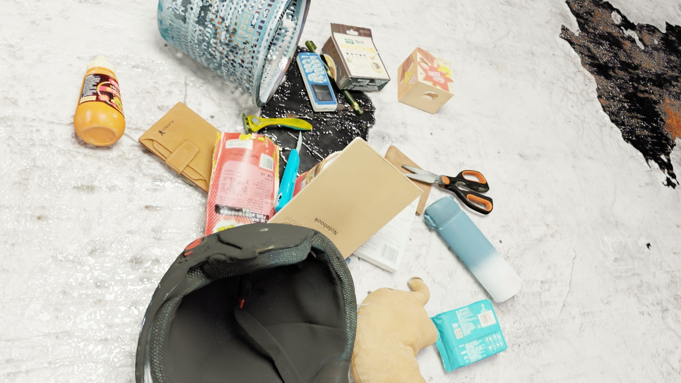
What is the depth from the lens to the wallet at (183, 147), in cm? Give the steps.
Edges: (140, 136), (208, 189)
Real size across the view: about 13.5 cm
Size in the image = sqrt((208 - 140)^2 + (189 - 136)^2) = 86 px
Focal length: about 490 px
Distance = focal length * real size / size in the image = 490 * 13.5 / 86 = 76.9 cm
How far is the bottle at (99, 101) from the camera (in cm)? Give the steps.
Edges: (91, 60), (106, 146)
Real size across the view: about 12.8 cm
Size in the image = sqrt((106 - 91)^2 + (146 - 60)^2) = 87 px
Distance = focal length * real size / size in the image = 490 * 12.8 / 87 = 72.1 cm
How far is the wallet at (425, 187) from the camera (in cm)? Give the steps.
Edges: (388, 147), (423, 210)
Real size across the view: about 14.0 cm
Size in the image = sqrt((423 - 388)^2 + (210 - 147)^2) = 72 px
Distance = focal length * real size / size in the image = 490 * 14.0 / 72 = 95.3 cm
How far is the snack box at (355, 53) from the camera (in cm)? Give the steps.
Edges: (337, 23), (365, 91)
Real size across the view: about 14.9 cm
Size in the image = sqrt((365 - 337)^2 + (91 - 23)^2) = 74 px
Distance = focal length * real size / size in the image = 490 * 14.9 / 74 = 98.7 cm
